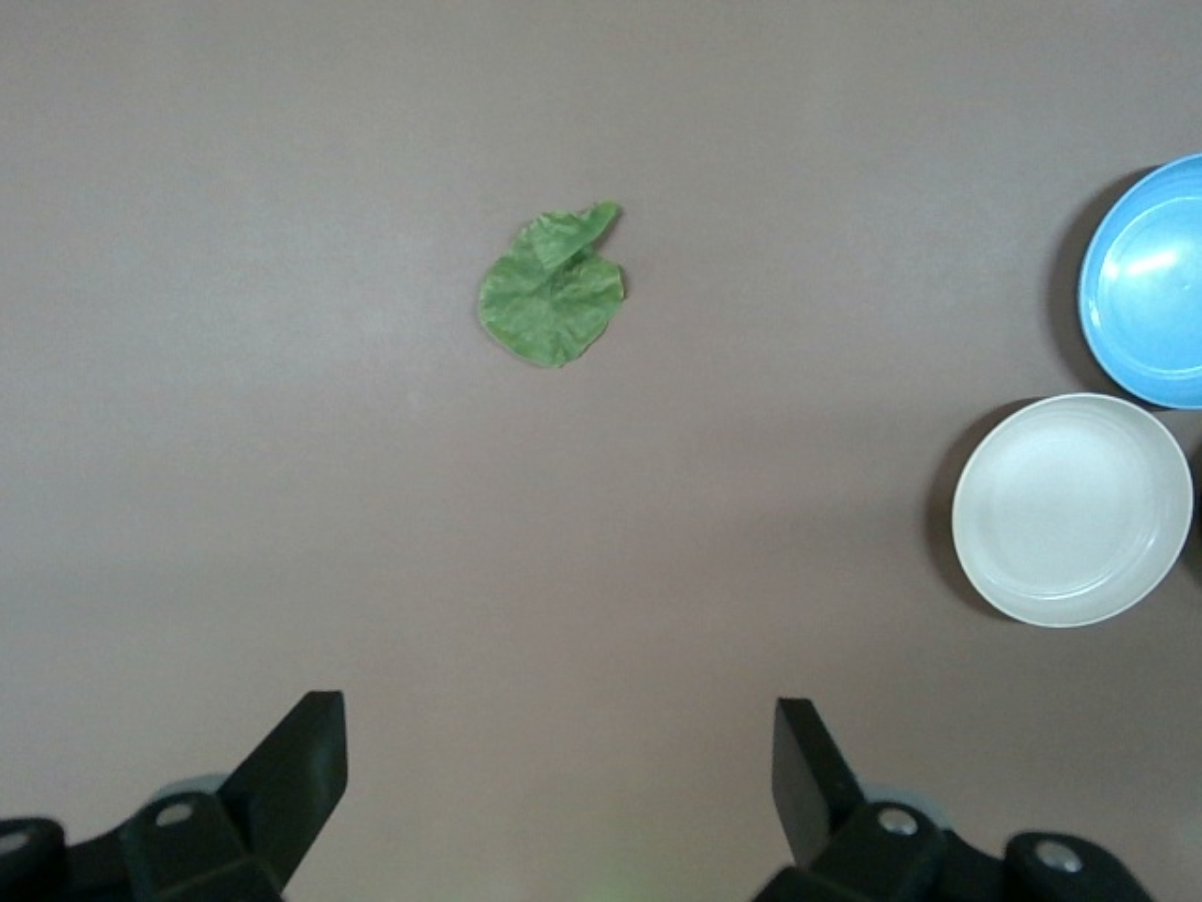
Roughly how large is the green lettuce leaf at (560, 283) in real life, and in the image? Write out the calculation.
Physical span ≈ 14.0 cm
Edge pixels: (508, 346), (618, 214)
Apparent span = √((618 - 508)² + (346 - 214)²) = 172 px
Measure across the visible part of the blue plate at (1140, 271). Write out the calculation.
Physical span ≈ 16.5 cm
Edge pixels: (1140, 183), (1140, 395)
Apparent span = 395 - 183 = 212 px
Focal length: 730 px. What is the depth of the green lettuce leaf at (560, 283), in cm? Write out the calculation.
Distance = focal length · physical span / apparent span = 730 · 14.0 / 172 = 59.4 cm
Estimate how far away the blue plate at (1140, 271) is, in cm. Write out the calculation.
Distance = focal length · physical span / apparent span = 730 · 16.5 / 212 = 56.8 cm
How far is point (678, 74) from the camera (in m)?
0.57
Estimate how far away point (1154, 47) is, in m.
0.57
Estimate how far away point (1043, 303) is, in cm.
59.6
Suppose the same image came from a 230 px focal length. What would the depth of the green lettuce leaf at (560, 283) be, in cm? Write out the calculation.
Distance = focal length · physical span / apparent span = 230 · 14.0 / 172 = 18.7 cm
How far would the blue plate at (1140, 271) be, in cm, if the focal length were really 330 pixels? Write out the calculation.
Distance = focal length · physical span / apparent span = 330 · 16.5 / 212 = 25.7 cm
